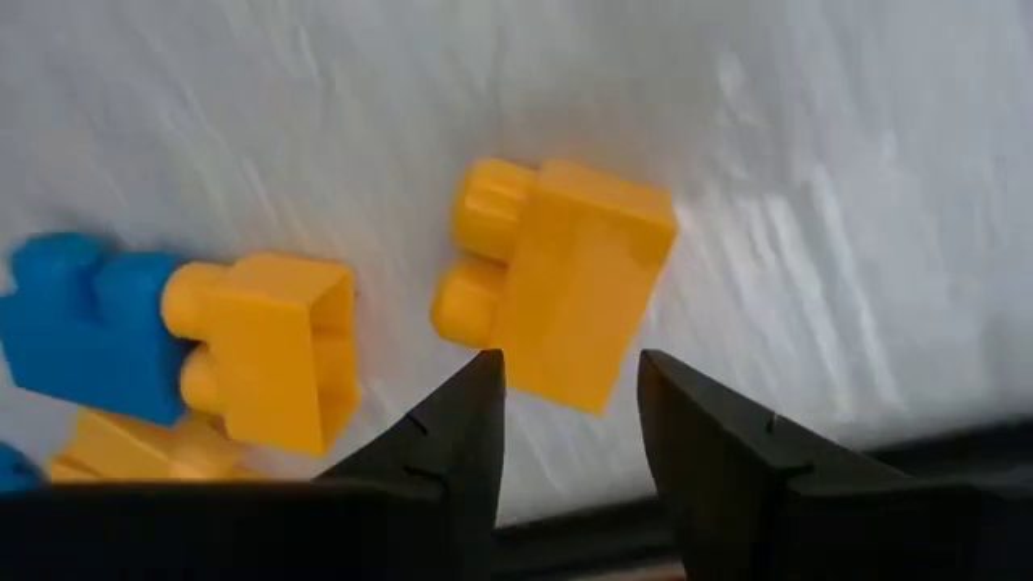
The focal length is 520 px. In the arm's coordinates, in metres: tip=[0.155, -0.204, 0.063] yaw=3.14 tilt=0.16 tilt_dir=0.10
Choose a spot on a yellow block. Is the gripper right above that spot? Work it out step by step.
Yellow block: at (568, 231)
Where the gripper would land: (577, 299)
Error right in the picture ~ -0.003 m
Error up in the picture ~ 0.020 m
Picture right, in the arm's axes = (cos(yaw), sin(yaw)) = (cos(3.14), sin(3.14)) = (-1.000, 0.002)
Picture up, in the arm's axes = (-sin(yaw), cos(yaw)) = (-0.002, -1.000)
Move = error right * picture right + error up * picture up = -0.003 * (-1.000, 0.002) + 0.020 * (-0.002, -1.000) = (0.003, -0.020) m
Goal = tip + move = (0.155, -0.204) + (0.003, -0.020) = (0.158, -0.224) m
Length of the move = sqrt(0.003**2 + (-0.020)**2) = 0.02022 m
Lined up (within 0.02 m)? 0.02022 >= 0.02, so no
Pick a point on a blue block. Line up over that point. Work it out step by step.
Blue block: at (94, 354)
Where the gripper would land: (577, 299)
Error right in the picture ~ -0.170 m
Error up in the picture ~ -0.032 m
Picture right, in the arm's axes = (cos(yaw), sin(yaw)) = (cos(3.14), sin(3.14)) = (-1.000, 0.002)
Picture up, in the arm's axes = (-sin(yaw), cos(yaw)) = (-0.002, -1.000)
Move = error right * picture right + error up * picture up = -0.170 * (-1.000, 0.002) + (-0.032) * (-0.002, -1.000) = (0.170, 0.032) m
Goal = tip + move = (0.155, -0.204) + (0.170, 0.032) = (0.325, -0.172) m
Length of the move = sqrt(0.170**2 + 0.032**2) = 0.173 m
Already lined up (within 0.02 m)? 0.173 >= 0.02, so no
